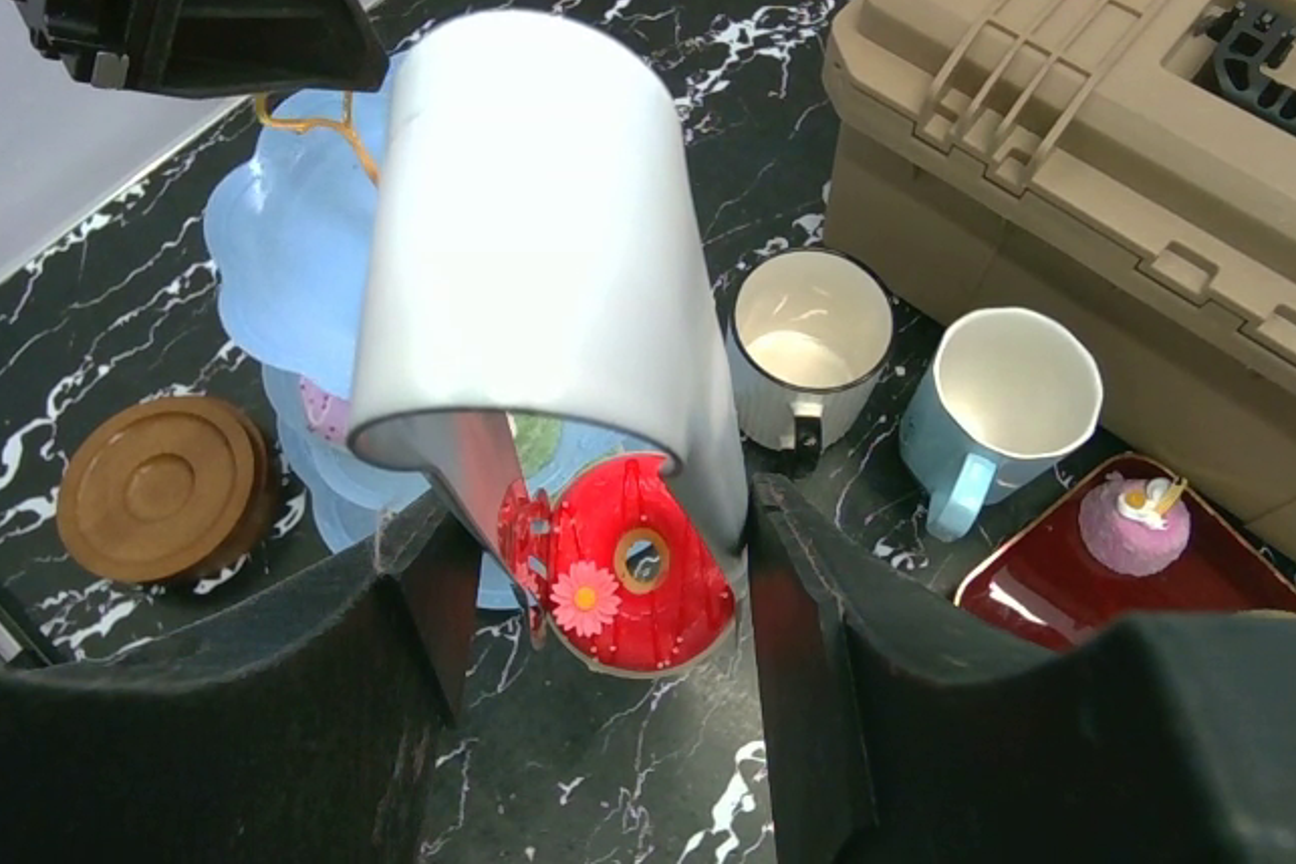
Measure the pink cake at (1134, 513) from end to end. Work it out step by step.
Real span ~ 5.4 cm
Edges: (1134, 480), (1134, 574)
Span in the image = 574 - 480 = 94 px
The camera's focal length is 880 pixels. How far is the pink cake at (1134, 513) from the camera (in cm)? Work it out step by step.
Depth = focal length * real span / span in the image = 880 * 5.4 / 94 = 50.6 cm
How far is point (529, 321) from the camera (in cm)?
8.4
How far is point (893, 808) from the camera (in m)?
0.060
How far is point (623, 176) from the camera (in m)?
0.095
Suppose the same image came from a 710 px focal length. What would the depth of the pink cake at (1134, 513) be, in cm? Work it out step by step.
Depth = focal length * real span / span in the image = 710 * 5.4 / 94 = 40.8 cm
